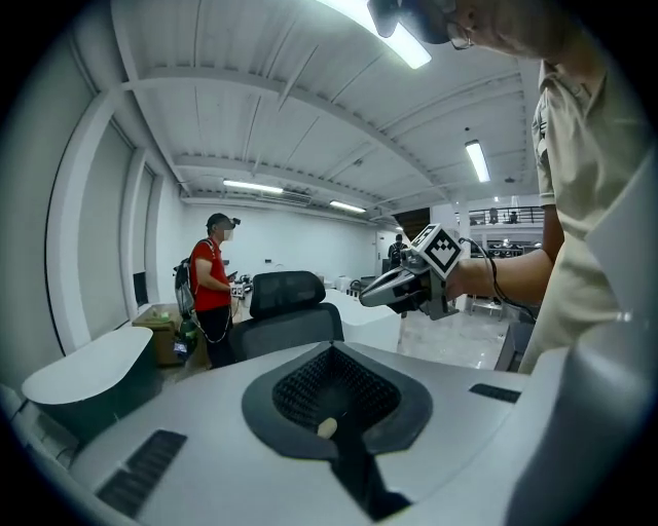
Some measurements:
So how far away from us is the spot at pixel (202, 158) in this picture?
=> 1848 mm
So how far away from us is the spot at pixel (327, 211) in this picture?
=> 4635 mm
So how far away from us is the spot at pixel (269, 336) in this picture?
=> 533 mm
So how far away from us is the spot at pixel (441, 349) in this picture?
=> 1598 mm
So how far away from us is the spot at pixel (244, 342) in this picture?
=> 461 mm
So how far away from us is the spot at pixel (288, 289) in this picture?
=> 635 mm
